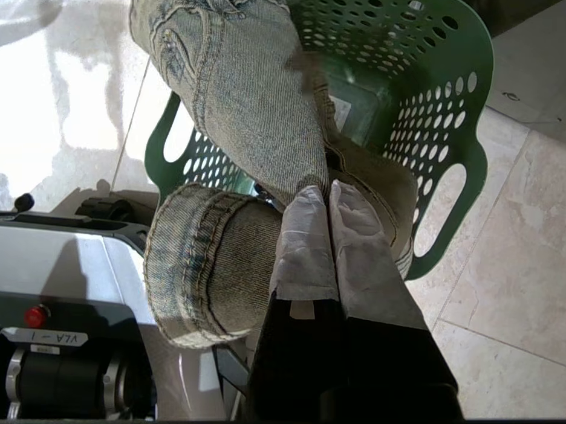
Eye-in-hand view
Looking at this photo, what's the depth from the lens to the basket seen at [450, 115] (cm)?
45.7 cm
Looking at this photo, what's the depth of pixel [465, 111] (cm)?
41.8 cm
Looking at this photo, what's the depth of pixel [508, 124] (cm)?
68.4 cm
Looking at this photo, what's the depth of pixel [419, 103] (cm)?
56.8 cm
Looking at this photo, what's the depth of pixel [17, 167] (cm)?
76.1 cm
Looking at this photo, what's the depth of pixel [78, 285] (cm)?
51.1 cm
